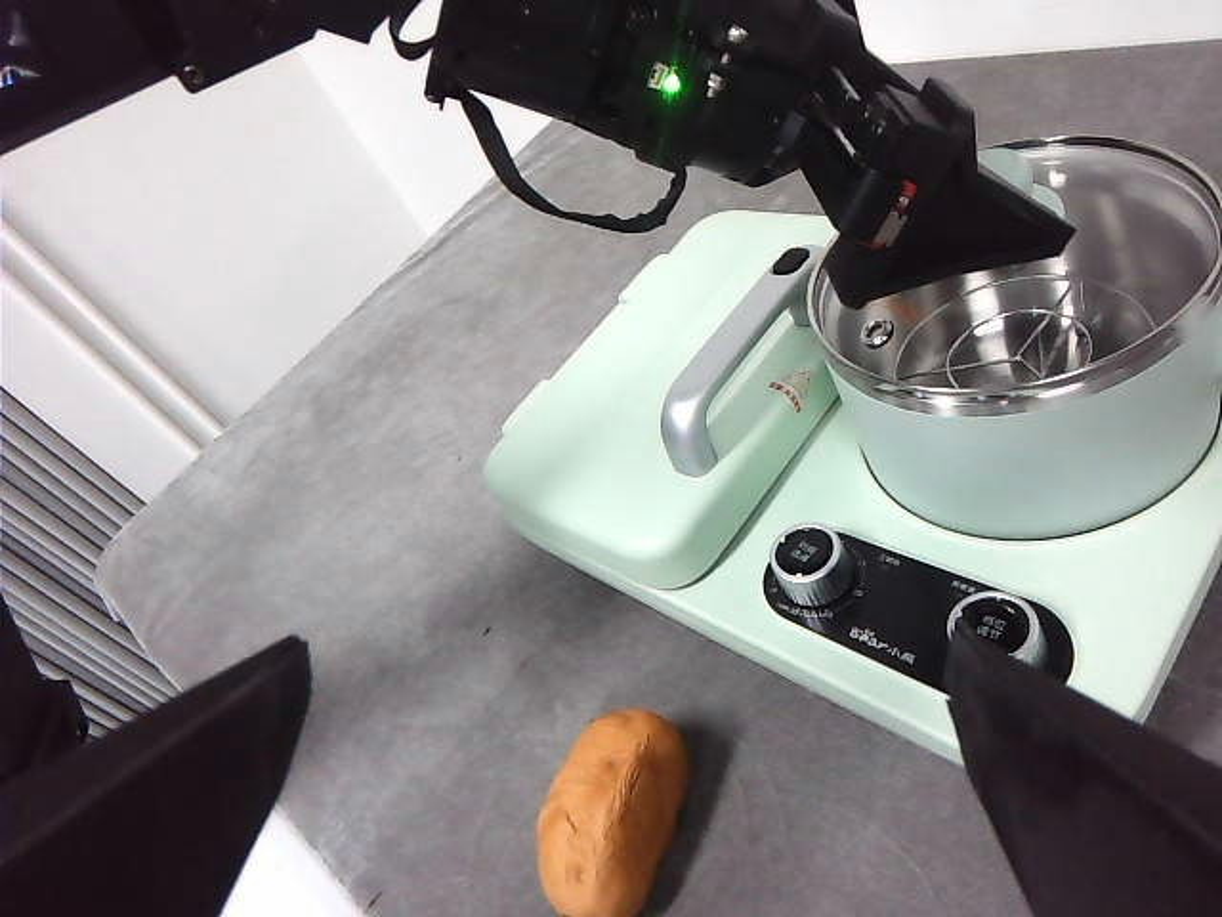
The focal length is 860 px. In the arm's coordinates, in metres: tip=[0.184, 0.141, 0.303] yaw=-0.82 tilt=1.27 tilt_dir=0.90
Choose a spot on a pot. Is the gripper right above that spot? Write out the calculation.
Pot: pixel (1037, 400)
Where the gripper would land: below the image
Offset right in the image ≈ 0.095 m
Offset up in the image ≈ 0.172 m
Image right, in the arm's axes = (cos(yaw), sin(yaw)) = (cos(-0.82), sin(-0.82)) = (0.682, -0.731)
Image up, in the arm's axes = (-sin(yaw), cos(yaw)) = (0.731, 0.682)
Move = offset right · image right + offset up · image up = 0.095 · (0.682, -0.731) + 0.172 · (0.731, 0.682) = (0.191, 0.048) m
New position = tip + move = (0.184, 0.141) + (0.191, 0.048) = (0.375, 0.189) m
Length of the move = √(0.191² + 0.048²) = 0.197 m
Lined up (within 0.02 m)? 0.197 ≥ 0.02, so no
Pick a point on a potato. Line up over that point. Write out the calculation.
Potato: pixel (613, 801)
Where the gripper would land: below the image
Offset right in the image ≈ -0.117 m
Offset up in the image ≈ 0.113 m
Image right, in the arm's axes = (cos(yaw), sin(yaw)) = (cos(-0.82), sin(-0.82)) = (0.682, -0.731)
Image up, in the arm's axes = (-sin(yaw), cos(yaw)) = (0.731, 0.682)
Move = offset right · image right + offset up · image up = -0.117 · (0.682, -0.731) + 0.113 · (0.731, 0.682) = (0.003, 0.163) m
New position = tip + move = (0.184, 0.141) + (0.003, 0.163) = (0.187, 0.304) m
Length of the move = √(0.003² + 0.163²) = 0.163 m
Already lined up (within 0.02 m)? 0.163 ≥ 0.02, so no
